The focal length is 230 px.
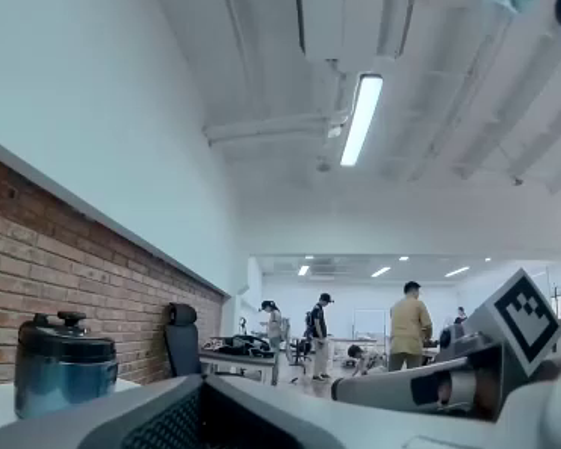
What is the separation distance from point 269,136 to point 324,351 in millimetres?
3630

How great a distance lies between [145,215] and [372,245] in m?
3.171

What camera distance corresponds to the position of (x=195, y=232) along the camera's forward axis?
174.3 centimetres

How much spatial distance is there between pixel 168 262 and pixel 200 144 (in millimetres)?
1165

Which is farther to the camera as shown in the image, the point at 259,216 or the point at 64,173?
the point at 259,216

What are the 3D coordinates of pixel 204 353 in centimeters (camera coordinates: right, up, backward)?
(-59.7, -111.0, -168.8)

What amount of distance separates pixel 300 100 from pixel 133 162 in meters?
1.934

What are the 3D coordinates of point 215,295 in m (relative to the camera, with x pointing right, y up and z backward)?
(-0.802, -0.911, -2.745)

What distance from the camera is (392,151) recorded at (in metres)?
3.236

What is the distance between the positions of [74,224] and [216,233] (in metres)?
1.709

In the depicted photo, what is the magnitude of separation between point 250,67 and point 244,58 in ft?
0.354

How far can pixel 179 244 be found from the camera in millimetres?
1416

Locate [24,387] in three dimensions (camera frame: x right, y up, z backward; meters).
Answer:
(-0.489, -0.325, -0.188)

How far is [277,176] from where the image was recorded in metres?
3.558

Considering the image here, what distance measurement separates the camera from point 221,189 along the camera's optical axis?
8.883 feet

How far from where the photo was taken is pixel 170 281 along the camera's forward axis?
1.517m

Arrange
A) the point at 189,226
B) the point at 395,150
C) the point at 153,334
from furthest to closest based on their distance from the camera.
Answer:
the point at 395,150
the point at 189,226
the point at 153,334

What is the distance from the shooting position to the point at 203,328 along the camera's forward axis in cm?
219.8

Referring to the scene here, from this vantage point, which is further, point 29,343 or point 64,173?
point 64,173

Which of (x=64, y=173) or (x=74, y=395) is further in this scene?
(x=64, y=173)

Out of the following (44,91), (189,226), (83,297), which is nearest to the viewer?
(44,91)

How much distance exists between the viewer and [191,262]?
63.91 inches

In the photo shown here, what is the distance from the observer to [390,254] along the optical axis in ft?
11.145
